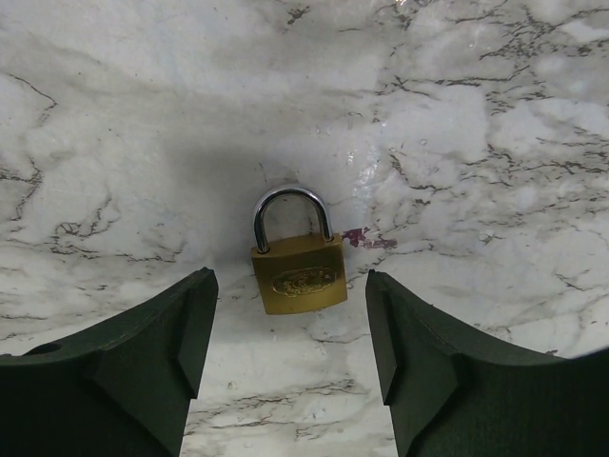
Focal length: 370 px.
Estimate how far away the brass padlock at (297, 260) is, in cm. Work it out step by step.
Actual span ≈ 5.5 cm
Edges: (289, 184), (303, 311)
Apparent span = √((303 - 289)² + (311 - 184)²) = 128 px
Distance = focal length · actual span / apparent span = 370 · 5.5 / 128 = 15.9 cm
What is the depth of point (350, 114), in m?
0.13
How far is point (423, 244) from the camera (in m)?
0.17
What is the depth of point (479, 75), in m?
0.13
